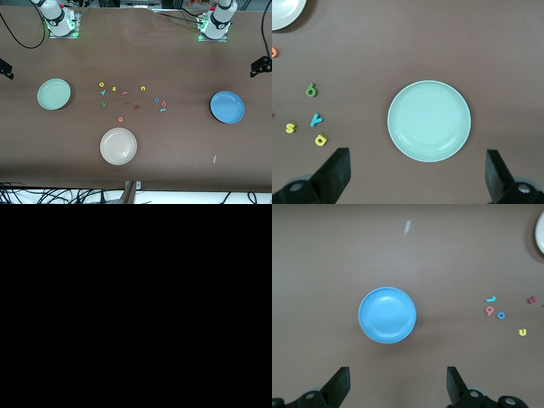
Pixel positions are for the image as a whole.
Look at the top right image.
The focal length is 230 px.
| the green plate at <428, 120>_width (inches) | 7.9 |
